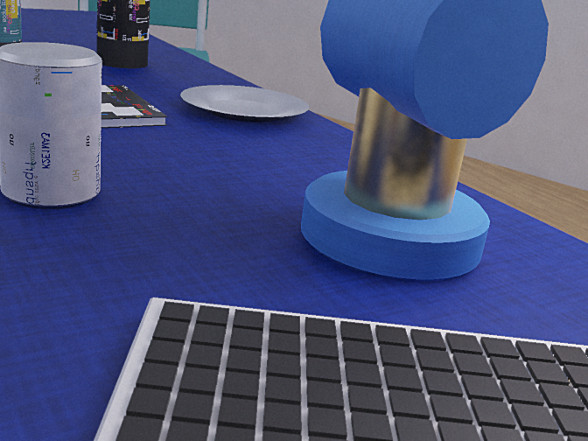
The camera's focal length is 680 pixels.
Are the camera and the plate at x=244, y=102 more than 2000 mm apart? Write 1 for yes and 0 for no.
0
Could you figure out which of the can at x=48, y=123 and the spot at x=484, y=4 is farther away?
The can at x=48, y=123
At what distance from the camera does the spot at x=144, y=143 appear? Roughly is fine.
674 mm
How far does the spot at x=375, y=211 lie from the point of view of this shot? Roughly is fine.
474 mm
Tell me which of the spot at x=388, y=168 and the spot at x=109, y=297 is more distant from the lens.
The spot at x=388, y=168
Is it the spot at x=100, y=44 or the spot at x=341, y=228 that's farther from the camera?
The spot at x=100, y=44
